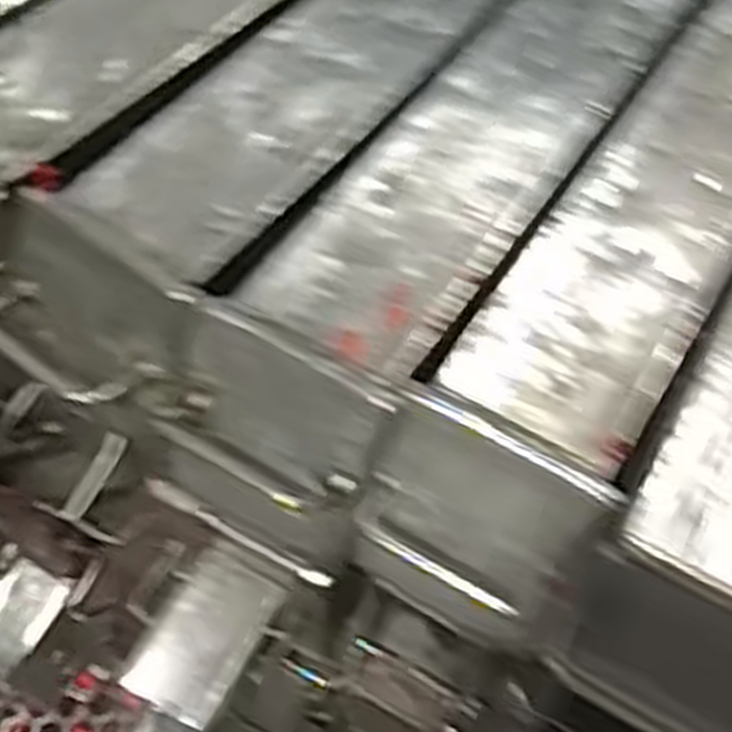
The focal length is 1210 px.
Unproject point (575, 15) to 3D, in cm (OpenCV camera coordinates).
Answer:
(13.3, -22.3, 76.2)

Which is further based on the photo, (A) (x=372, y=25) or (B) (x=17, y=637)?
(B) (x=17, y=637)

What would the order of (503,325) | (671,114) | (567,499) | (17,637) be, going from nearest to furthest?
1. (567,499)
2. (503,325)
3. (671,114)
4. (17,637)

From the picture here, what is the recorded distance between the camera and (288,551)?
2.034 ft

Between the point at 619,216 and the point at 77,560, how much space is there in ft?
1.715

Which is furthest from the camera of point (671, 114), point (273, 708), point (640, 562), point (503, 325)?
point (273, 708)

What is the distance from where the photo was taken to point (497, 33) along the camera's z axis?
29.70 inches

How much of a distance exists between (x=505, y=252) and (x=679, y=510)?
0.181 metres

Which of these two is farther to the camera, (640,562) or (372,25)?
(372,25)

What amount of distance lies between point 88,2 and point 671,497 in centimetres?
45.8

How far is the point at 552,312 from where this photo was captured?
1.996 ft

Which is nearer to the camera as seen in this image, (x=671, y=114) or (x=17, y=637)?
(x=671, y=114)

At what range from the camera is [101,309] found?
24.41 inches

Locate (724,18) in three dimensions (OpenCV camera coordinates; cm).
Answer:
(23.1, -22.4, 76.8)

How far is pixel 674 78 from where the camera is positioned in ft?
2.391

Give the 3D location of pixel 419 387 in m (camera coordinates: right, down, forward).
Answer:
(0.025, 0.010, 0.569)

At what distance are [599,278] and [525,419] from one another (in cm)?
10.2

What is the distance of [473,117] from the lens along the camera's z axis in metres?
0.705

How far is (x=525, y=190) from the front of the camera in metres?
0.664

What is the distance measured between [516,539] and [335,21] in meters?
0.365

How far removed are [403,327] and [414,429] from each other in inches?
2.43

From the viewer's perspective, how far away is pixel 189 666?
0.638 m

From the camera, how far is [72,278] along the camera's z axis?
0.624 m
